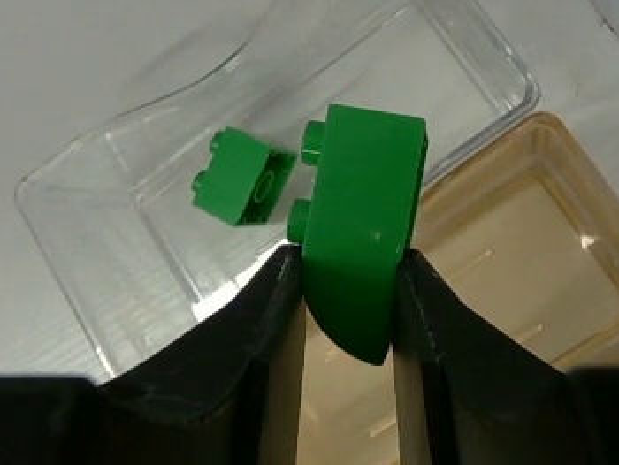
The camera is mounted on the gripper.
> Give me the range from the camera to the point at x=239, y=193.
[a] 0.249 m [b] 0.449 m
a
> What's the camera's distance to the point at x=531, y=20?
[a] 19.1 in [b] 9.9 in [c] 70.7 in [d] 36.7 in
b
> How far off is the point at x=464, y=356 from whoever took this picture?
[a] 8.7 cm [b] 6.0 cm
a
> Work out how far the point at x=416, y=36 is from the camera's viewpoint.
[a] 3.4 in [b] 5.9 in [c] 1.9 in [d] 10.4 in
d
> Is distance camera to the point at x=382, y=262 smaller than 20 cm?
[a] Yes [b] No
a
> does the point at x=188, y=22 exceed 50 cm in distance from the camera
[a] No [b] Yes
a
